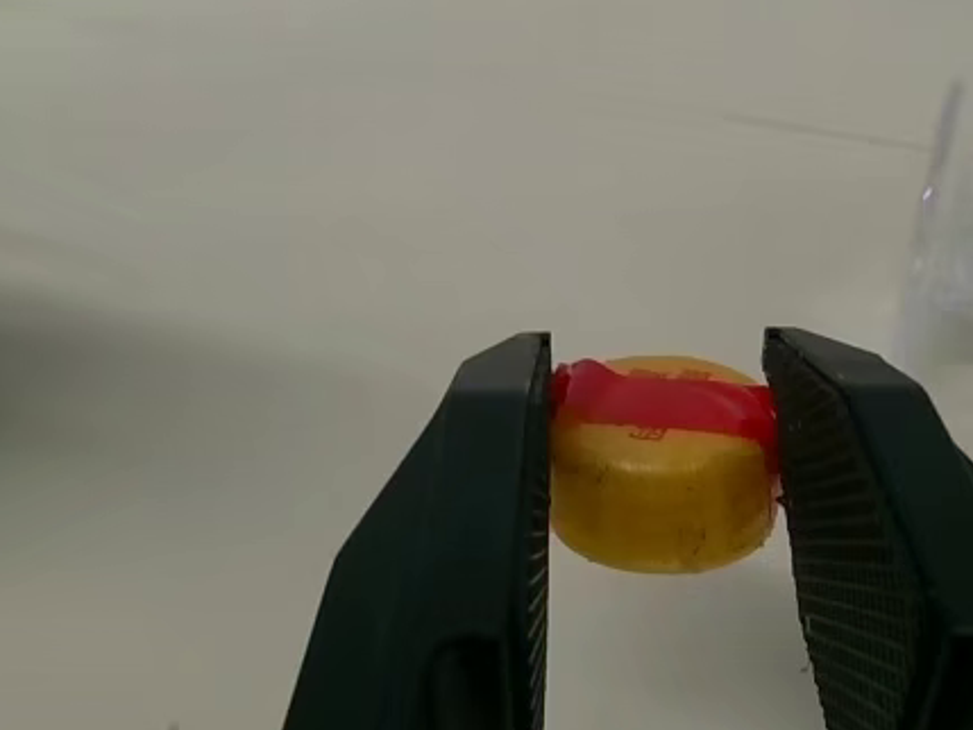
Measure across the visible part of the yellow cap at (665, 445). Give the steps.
Physical size ≈ 2.3 cm
Edge pixels: (665, 357), (665, 572)
Size in pixels = 572 − 357 = 215 px
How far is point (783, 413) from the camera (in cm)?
9.0
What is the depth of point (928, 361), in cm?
22.0
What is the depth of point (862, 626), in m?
0.069
